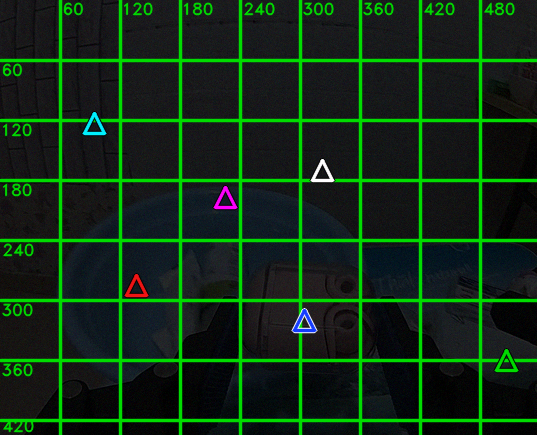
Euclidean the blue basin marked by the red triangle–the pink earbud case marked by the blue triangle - 10.9 in.
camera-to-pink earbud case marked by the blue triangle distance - 4.0 in.
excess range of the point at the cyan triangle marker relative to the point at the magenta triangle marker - 15.3 in.
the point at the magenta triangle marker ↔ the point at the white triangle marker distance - 19.9 in.
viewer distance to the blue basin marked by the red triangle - 13.0 in.
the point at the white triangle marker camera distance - 32.9 in.
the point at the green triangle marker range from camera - 10.1 in.
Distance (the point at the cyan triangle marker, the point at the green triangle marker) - 37.1 in.
